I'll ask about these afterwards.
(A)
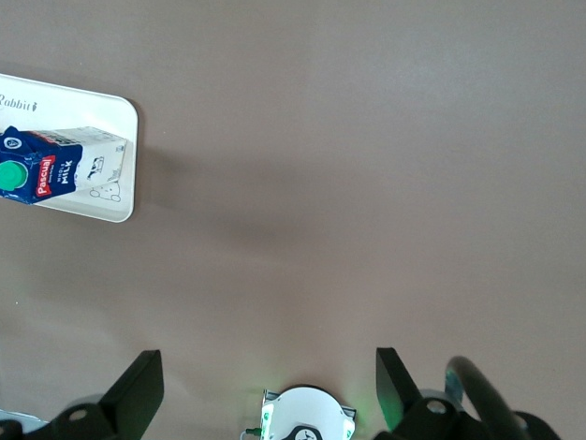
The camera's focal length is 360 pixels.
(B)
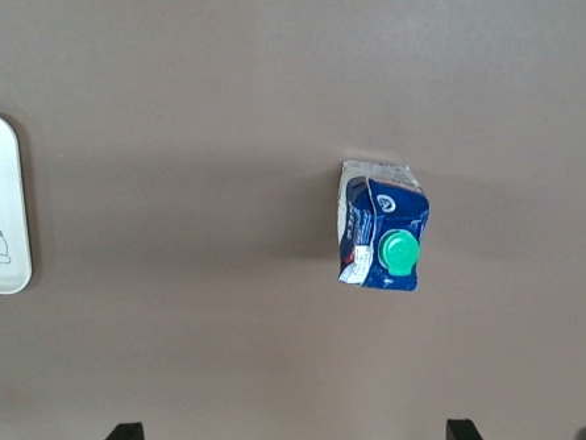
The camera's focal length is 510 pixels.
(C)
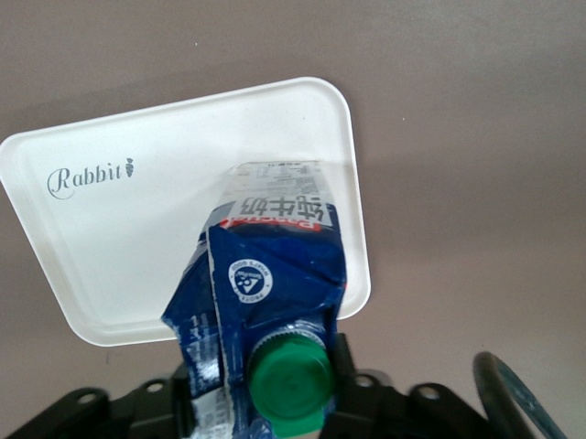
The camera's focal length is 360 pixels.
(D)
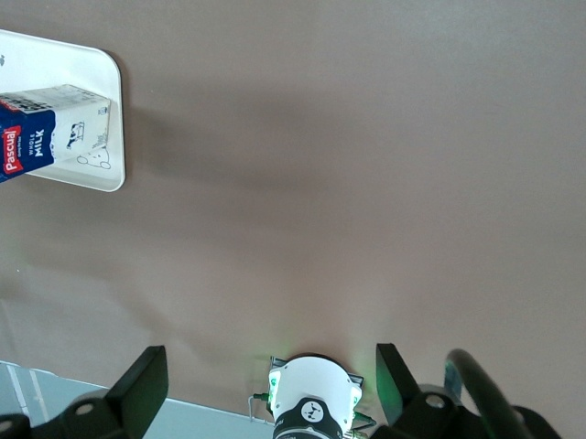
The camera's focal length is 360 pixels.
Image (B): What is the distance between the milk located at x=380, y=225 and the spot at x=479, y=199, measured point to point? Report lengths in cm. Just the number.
22.7

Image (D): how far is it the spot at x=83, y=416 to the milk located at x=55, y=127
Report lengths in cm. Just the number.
45.5

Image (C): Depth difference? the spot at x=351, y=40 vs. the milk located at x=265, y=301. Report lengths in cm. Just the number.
14.5

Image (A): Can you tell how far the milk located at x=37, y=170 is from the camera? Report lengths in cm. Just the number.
45.5

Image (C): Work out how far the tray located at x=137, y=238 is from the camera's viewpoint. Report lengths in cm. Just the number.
32.7

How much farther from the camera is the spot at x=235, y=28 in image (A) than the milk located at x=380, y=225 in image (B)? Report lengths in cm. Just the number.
14.2

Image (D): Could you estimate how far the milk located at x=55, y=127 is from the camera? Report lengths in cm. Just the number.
44.3

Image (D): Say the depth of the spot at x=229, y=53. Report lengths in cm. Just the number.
47.7

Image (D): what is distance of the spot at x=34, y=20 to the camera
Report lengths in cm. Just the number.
49.8

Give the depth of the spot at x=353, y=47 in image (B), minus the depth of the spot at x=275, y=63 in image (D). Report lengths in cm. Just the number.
7.7

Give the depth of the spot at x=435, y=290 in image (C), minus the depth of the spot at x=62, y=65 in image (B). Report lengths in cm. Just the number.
-24.5

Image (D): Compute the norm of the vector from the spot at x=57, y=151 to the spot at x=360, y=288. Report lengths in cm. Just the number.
49.4

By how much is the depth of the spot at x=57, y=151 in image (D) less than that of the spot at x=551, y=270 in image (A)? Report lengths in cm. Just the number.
12.0

